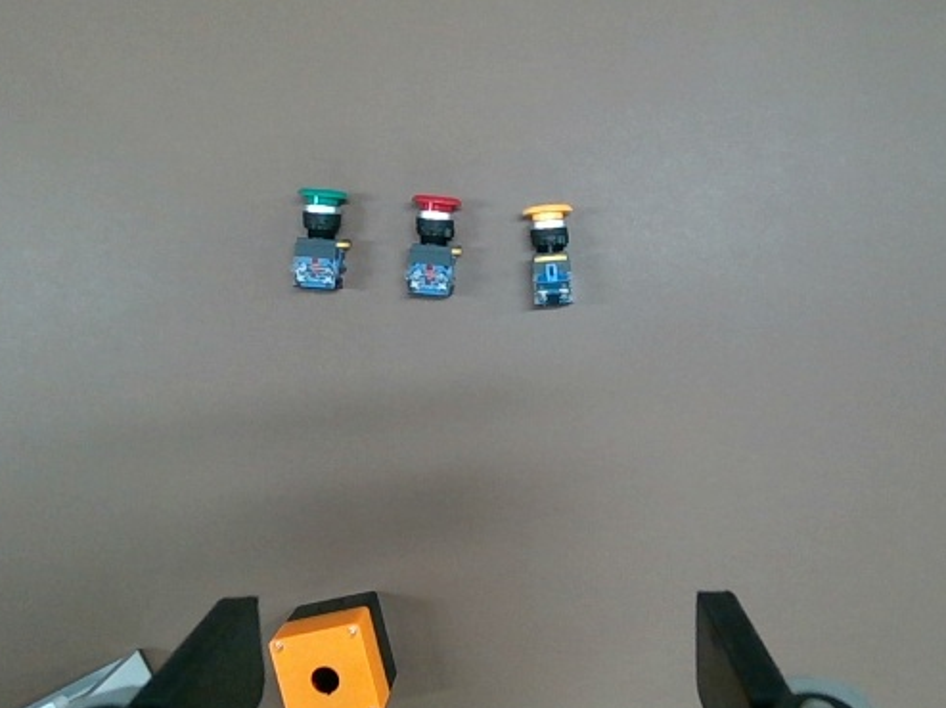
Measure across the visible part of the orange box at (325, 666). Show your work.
True span ≈ 8.7 cm
Endpoints: (277, 678), (389, 651)
Span in the image = √((389 - 277)² + (678 - 651)²) = 115 px
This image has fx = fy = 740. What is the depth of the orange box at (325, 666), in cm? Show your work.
Depth = focal length × true span / span in the image = 740 × 8.7 / 115 = 56.0 cm
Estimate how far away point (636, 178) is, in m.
0.59
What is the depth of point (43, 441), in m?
0.62
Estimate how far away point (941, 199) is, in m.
0.59
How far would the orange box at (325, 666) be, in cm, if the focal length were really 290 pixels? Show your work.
Depth = focal length × true span / span in the image = 290 × 8.7 / 115 = 21.9 cm
